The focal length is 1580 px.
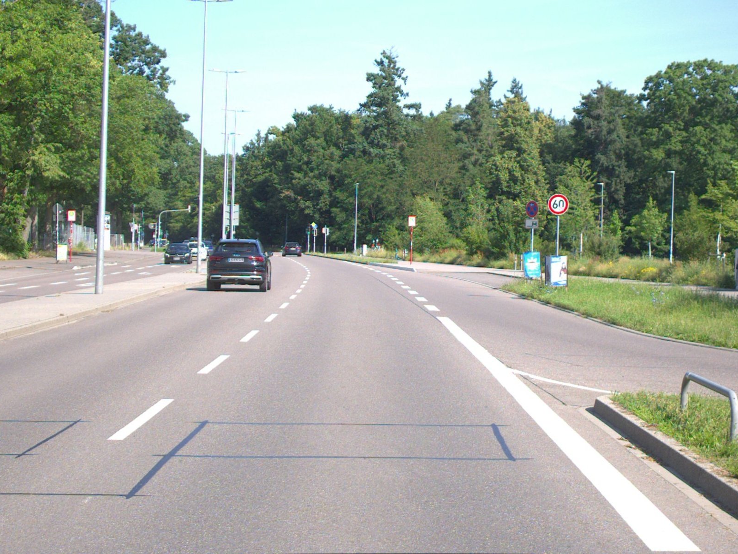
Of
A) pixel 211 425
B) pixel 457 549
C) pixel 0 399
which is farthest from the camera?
pixel 0 399

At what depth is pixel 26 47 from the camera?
75.6m

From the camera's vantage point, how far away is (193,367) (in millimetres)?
18733

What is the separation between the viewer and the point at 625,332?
28.8 metres

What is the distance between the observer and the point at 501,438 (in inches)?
496

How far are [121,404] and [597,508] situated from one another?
6369mm

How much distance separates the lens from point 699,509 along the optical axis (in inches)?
366

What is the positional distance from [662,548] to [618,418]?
233 inches

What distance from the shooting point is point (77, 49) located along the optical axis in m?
76.7

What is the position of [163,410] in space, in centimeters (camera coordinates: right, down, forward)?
(-184, 118, 1420)

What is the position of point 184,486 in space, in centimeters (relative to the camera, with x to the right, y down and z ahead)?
(-116, 131, 997)

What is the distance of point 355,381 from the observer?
17260 mm

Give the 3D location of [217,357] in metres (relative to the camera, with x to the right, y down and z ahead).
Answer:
(-1.94, 1.02, 20.22)

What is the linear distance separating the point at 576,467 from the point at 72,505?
360 centimetres

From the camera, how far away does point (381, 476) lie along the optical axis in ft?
34.5

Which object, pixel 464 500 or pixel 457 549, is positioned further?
pixel 464 500

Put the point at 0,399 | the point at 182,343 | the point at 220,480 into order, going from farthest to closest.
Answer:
the point at 182,343
the point at 0,399
the point at 220,480

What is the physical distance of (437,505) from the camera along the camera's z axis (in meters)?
9.31

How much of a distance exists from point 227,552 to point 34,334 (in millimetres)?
17280

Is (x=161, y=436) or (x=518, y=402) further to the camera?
(x=518, y=402)

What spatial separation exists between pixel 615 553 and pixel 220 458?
3.95 meters

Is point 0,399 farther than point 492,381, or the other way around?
point 492,381

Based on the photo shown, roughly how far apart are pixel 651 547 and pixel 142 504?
3.01 metres
